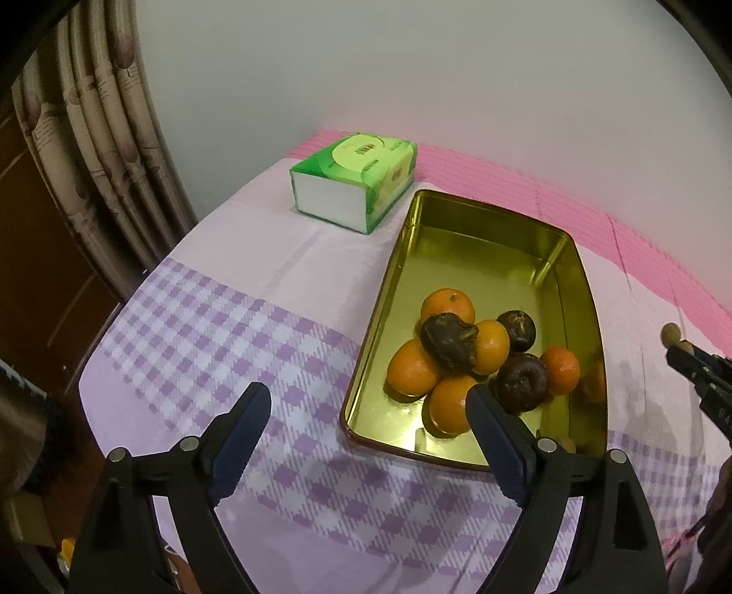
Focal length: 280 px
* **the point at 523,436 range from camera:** 7cm
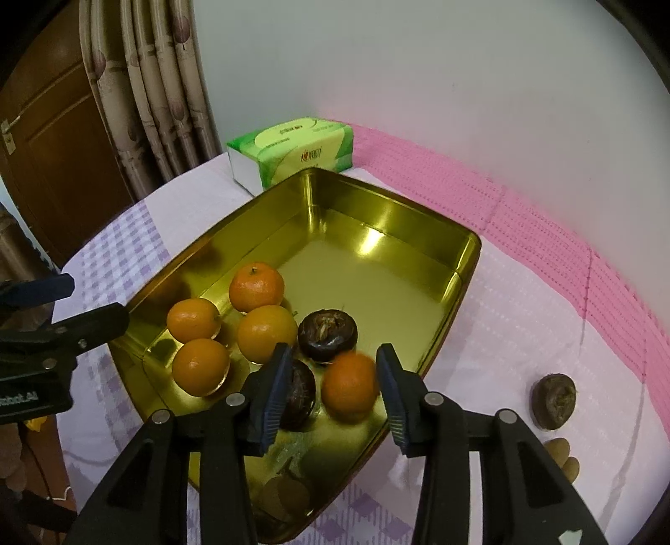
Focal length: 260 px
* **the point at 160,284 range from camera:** 16cm
